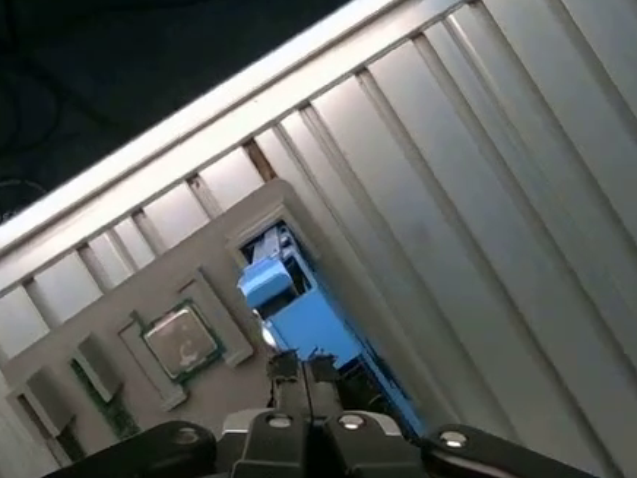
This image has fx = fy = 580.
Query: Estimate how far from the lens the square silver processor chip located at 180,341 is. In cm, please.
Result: 32.7cm
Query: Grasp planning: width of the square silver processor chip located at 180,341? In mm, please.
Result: 32mm
